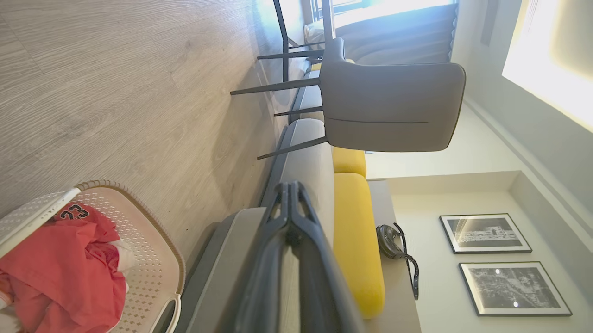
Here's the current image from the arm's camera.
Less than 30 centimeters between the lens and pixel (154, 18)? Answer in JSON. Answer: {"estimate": false}
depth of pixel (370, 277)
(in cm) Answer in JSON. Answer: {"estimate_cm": 141.5}
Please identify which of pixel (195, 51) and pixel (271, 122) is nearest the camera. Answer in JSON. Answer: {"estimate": "pixel (195, 51)"}
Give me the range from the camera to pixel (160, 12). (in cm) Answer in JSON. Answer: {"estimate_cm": 65.9}
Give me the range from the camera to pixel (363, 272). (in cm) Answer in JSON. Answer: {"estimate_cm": 143.4}
